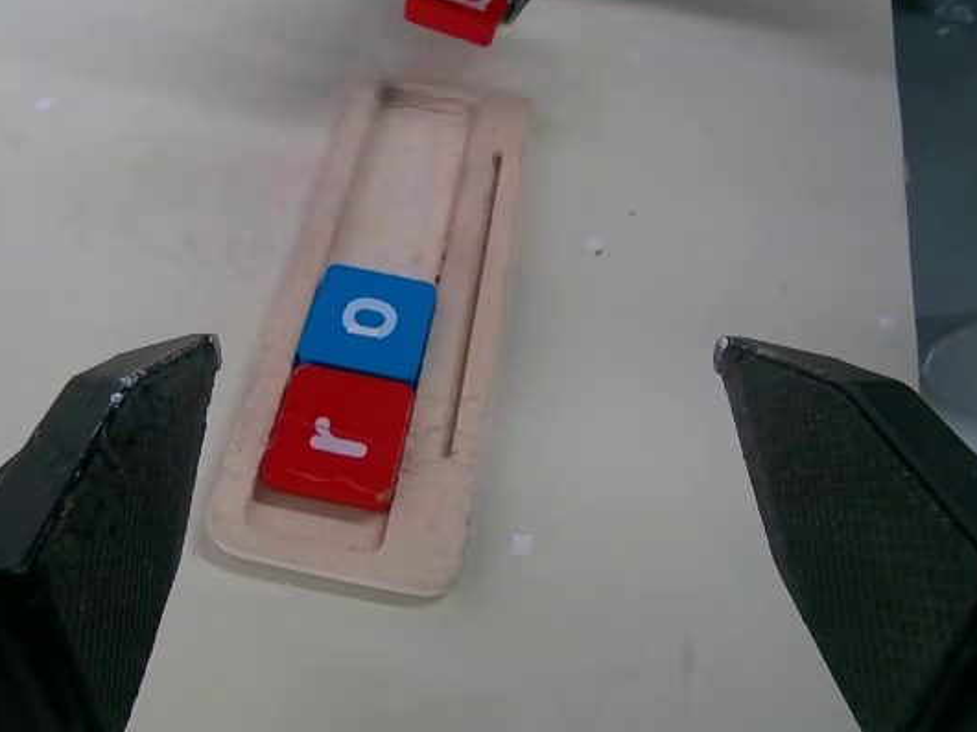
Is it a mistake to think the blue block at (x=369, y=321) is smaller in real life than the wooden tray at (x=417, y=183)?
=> no
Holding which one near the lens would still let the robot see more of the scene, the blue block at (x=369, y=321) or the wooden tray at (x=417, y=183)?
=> the blue block
